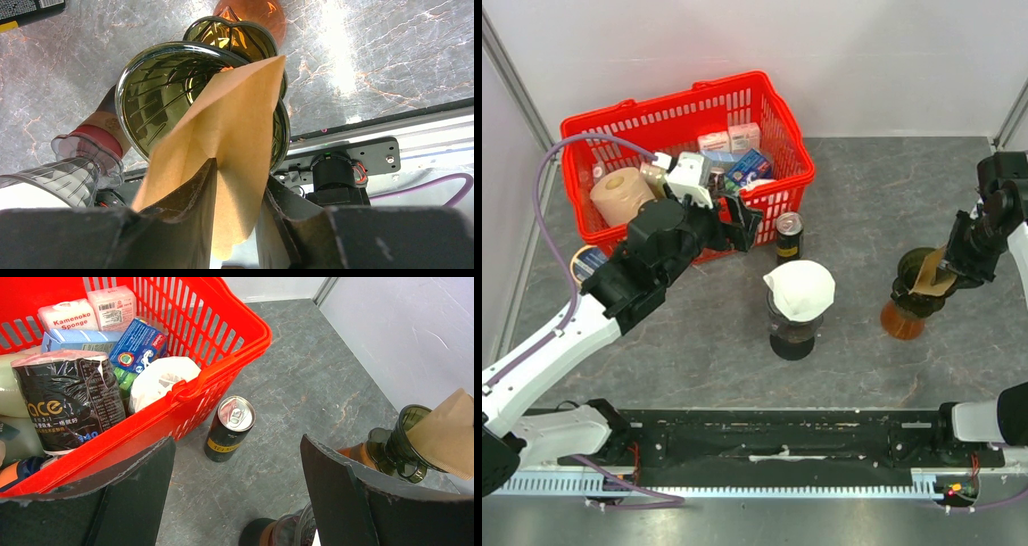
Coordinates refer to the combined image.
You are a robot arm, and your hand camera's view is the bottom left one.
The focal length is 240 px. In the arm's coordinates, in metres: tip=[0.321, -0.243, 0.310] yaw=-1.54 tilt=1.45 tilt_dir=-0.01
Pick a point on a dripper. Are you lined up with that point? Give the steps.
Dripper: pixel (406, 445)
Spot straight below the gripper: (189, 517)
Offset right in the image ≈ 0.267 m
Offset up in the image ≈ 0.073 m
Image right, in the arm's axes = (cos(yaw), sin(yaw)) = (cos(-1.54), sin(-1.54)) = (0.031, -1.000)
Image up, in the arm's axes = (-sin(yaw), cos(yaw)) = (1.000, 0.031)
Move = offset right × image right + offset up × image up = 0.267 × (0.031, -1.000) + 0.073 × (1.000, 0.031) = (0.081, -0.265) m
Goal = tip + move = (0.321, -0.243) + (0.081, -0.265) = (0.402, -0.508) m
Distance to move = √(0.081² + (-0.265)²) = 0.277 m
Lined up (within 0.02 m)? 0.277 ≥ 0.02, so no
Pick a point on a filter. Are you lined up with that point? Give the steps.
Filter: pixel (445, 431)
Spot straight below the gripper: (189, 517)
Offset right in the image ≈ 0.279 m
Offset up in the image ≈ 0.072 m
Image right, in the arm's axes = (cos(yaw), sin(yaw)) = (cos(-1.54), sin(-1.54)) = (0.031, -1.000)
Image up, in the arm's axes = (-sin(yaw), cos(yaw)) = (1.000, 0.031)
Move = offset right × image right + offset up × image up = 0.279 × (0.031, -1.000) + 0.072 × (1.000, 0.031) = (0.081, -0.277) m
Goal = tip + move = (0.321, -0.243) + (0.081, -0.277) = (0.402, -0.520) m
Distance to move = √(0.081² + (-0.277)²) = 0.289 m
Lined up (within 0.02 m)? 0.289 ≥ 0.02, so no
